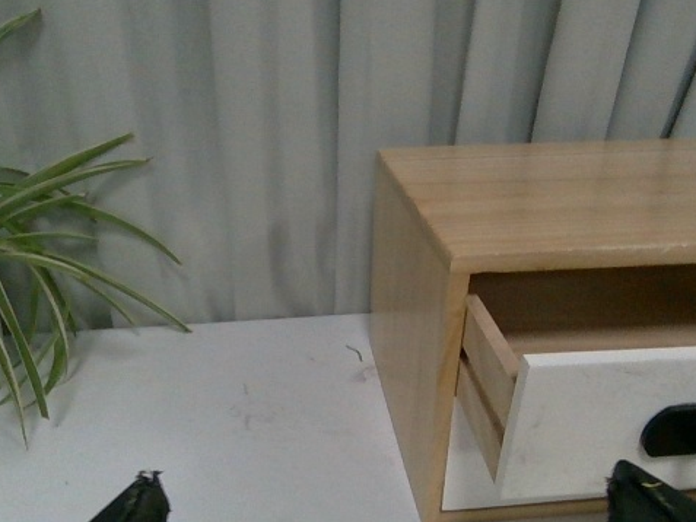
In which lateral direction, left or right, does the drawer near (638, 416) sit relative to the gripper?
right
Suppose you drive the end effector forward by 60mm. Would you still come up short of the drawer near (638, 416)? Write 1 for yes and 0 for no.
1
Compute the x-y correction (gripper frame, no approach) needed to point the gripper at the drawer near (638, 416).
right 136mm and down 88mm
